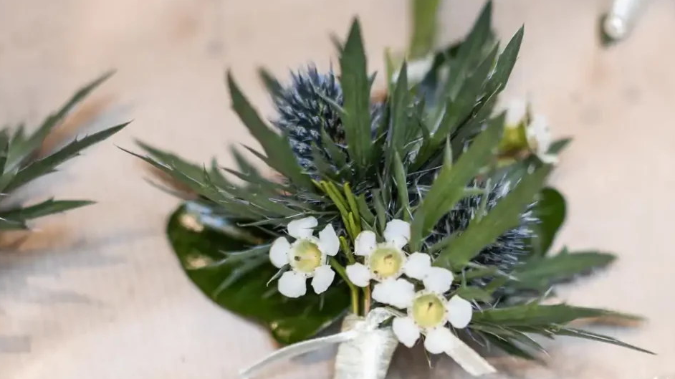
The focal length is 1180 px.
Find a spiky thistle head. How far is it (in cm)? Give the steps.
Pixel: (310, 114)
Edges: (307, 66), (313, 173)
Size in the image = √((313 − 307)² + (173 − 66)²) = 107 px
Real size ≈ 2.0 cm
Depth = focal length × real size ÷ size in the image = 1180 × 2.0 ÷ 107 = 22.1 cm
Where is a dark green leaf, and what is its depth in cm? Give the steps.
Pixel: (247, 279)
Edges: (167, 225), (324, 328)
Size in the image = √((324 − 167)² + (328 − 225)²) = 188 px
Real size ≈ 3.8 cm
Depth = focal length × real size ÷ size in the image = 1180 × 3.8 ÷ 188 = 23.9 cm
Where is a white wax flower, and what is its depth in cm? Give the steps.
Pixel: (424, 304)
Edges: (403, 269), (452, 343)
Size in the image = √((452 − 403)² + (343 − 269)²) = 89 px
Real size ≈ 1.6 cm
Depth = focal length × real size ÷ size in the image = 1180 × 1.6 ÷ 89 = 21.2 cm
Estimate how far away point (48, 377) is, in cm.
23.9
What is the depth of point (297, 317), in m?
0.238
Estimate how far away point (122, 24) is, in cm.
26.2
